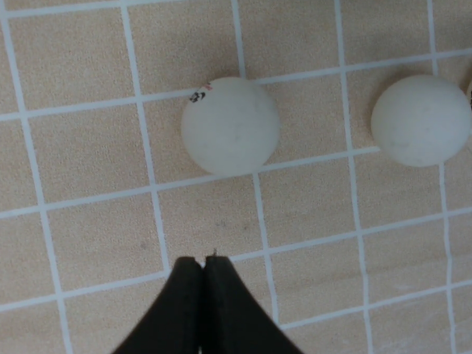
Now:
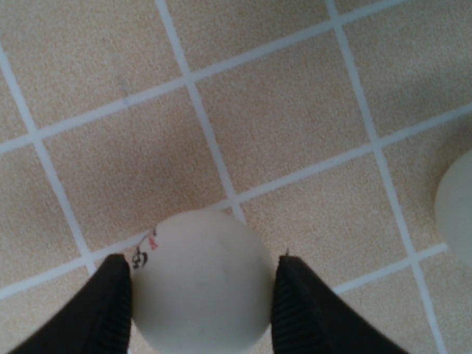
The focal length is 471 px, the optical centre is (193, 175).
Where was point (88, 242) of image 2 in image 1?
[142, 87]
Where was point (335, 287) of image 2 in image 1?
[297, 160]
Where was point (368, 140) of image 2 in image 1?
[338, 65]
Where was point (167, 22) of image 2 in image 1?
out of view
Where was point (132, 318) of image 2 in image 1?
on the gripper
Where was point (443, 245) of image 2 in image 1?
[372, 148]
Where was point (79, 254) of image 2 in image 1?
[133, 94]
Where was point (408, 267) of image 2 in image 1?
[346, 157]
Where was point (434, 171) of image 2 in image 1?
[375, 96]
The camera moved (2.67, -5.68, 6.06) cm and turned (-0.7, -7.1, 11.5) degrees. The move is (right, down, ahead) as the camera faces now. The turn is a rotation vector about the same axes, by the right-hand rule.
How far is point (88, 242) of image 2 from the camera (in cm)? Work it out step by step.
In image 1: (142, 87)
Lens distortion: small
Without the rotation = (142, 87) rotated by (0.7, 7.1, -11.5) degrees = (183, 88)
Shift in y = 88 - 242 = -154 px
Pixels from centre = 88 - 175 = -87 px
Depth = (focal length * move down - pixels from centre * move ahead) / shift = (471 * (-5.68) - (-87) * 6.06) / (-154) = (-2675.28 - (-527.22)) / (-154) = -2148.06 / (-154) = 13.9 cm
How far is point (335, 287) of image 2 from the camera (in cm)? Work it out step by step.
In image 1: (297, 160)
Lens distortion: small
Without the rotation = (297, 160) rotated by (0.7, 7.1, -11.5) degrees = (354, 126)
Shift in y = 126 - 287 = -161 px
Pixels from centre = 126 - 175 = -49 px
Depth = (focal length * move down - pixels from centre * move ahead) / shift = (471 * (-5.68) - (-49) * 6.06) / (-161) = (-2675.28 - (-296.94)) / (-161) = -2378.34 / (-161) = 14.8 cm
